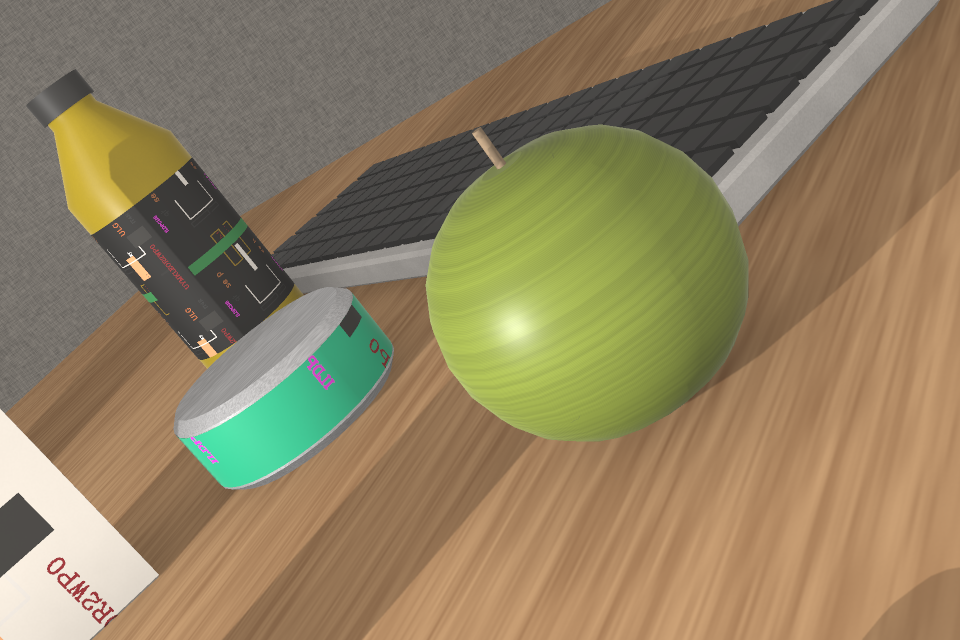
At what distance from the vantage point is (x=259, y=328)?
46.2 cm

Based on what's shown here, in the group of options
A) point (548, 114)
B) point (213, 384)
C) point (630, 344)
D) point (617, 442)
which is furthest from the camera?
point (548, 114)

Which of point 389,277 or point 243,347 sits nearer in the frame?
point 243,347

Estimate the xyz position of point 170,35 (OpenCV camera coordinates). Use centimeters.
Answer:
(-94.4, -86.8, 345.8)

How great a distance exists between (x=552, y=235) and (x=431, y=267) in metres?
0.039

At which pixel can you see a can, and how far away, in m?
(285, 389), 0.395 m

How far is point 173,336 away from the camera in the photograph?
787mm

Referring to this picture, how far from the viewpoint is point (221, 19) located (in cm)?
348.8

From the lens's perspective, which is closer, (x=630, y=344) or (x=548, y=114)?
(x=630, y=344)

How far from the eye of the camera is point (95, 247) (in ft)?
11.536

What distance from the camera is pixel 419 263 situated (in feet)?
1.642

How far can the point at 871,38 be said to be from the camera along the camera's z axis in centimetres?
36.9

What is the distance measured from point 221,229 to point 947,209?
37.9 cm

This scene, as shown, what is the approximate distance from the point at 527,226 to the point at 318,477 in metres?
0.175

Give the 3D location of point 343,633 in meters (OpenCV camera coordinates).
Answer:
(-0.034, 0.079, 0.285)

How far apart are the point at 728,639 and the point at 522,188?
10.4 cm

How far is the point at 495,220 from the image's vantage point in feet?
0.810

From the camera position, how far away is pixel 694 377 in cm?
25.1
